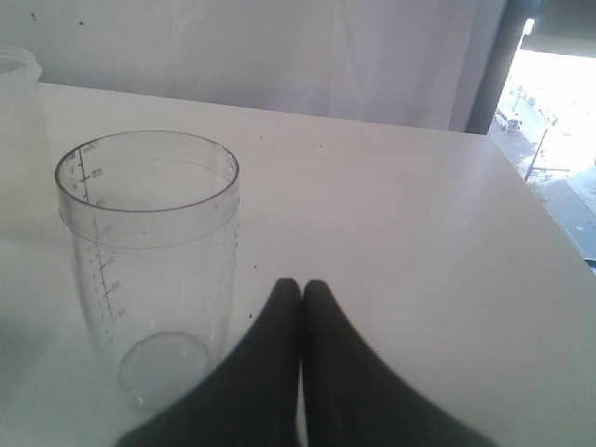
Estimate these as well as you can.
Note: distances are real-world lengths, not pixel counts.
Q1. Tell me how far it is between the point at [525, 40] and the point at [356, 400].
A1. 758 millimetres.

Q2. Quick one: how much further out is the point at [525, 40] than the point at [462, 334]?
A2. 343 millimetres.

Q3. Depth comparison between the point at [362, 269] and the point at [561, 104]: which is farther?
A3. The point at [561, 104].

